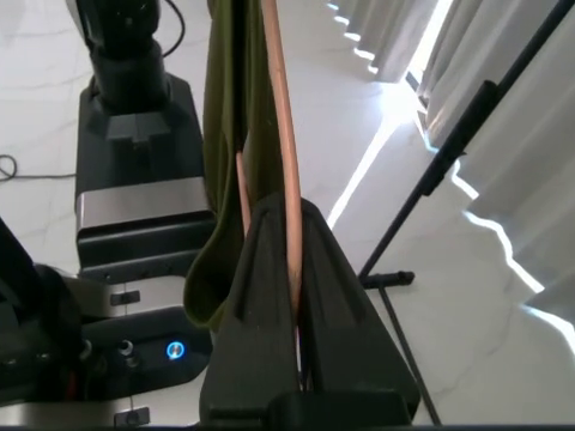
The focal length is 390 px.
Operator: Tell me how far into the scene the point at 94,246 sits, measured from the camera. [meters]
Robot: Close to 0.377m.
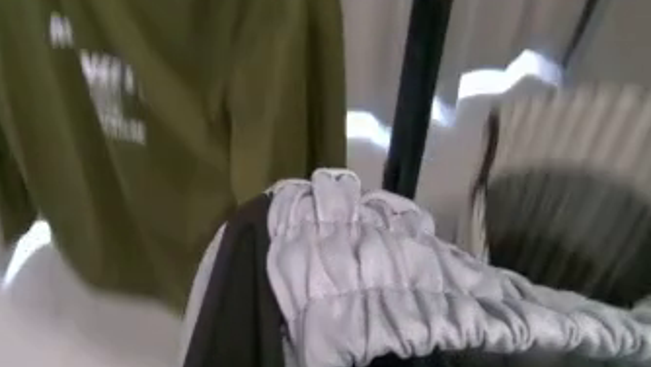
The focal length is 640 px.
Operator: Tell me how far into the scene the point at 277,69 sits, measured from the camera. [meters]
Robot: Close to 0.419m.
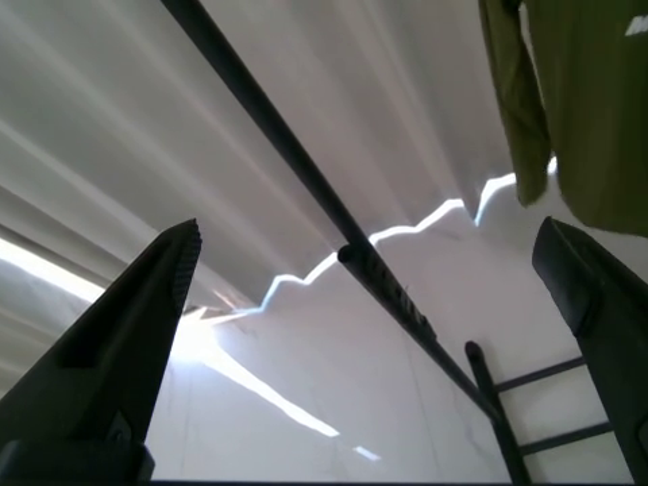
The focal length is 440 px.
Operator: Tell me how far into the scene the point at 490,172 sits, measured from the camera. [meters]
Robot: Close to 1.309m.
